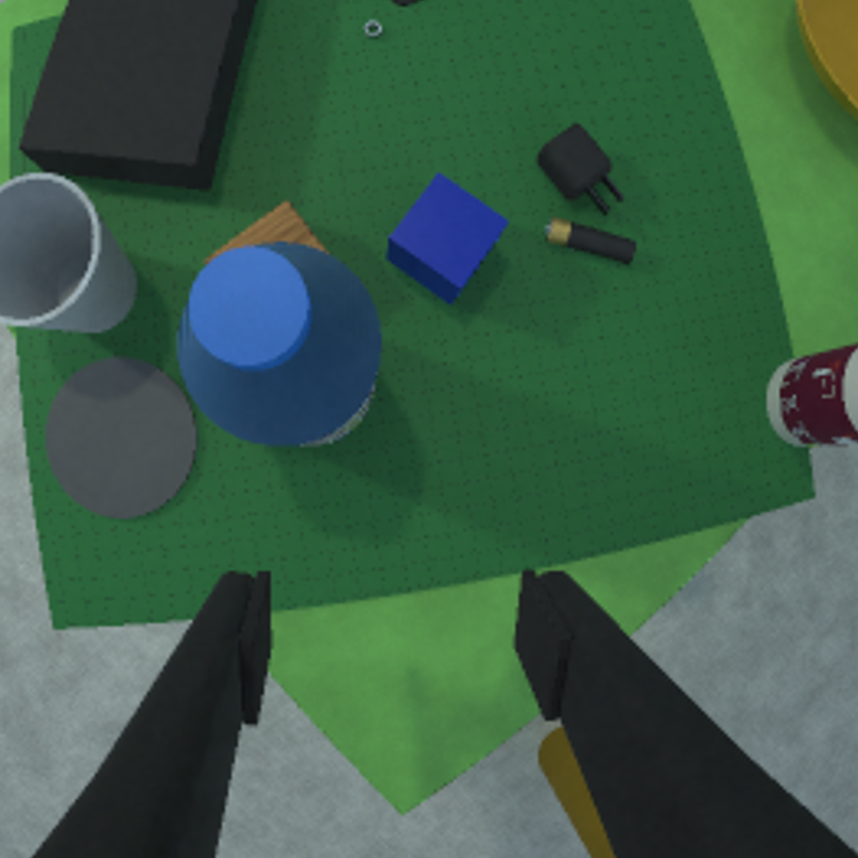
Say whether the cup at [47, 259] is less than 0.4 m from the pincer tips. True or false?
true
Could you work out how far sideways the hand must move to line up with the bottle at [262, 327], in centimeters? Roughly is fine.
left 3 cm
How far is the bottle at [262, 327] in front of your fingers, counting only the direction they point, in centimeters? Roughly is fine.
6 cm
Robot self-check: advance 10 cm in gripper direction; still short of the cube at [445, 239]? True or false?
true
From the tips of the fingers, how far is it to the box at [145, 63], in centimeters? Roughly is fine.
35 cm
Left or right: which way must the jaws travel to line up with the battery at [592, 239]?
right
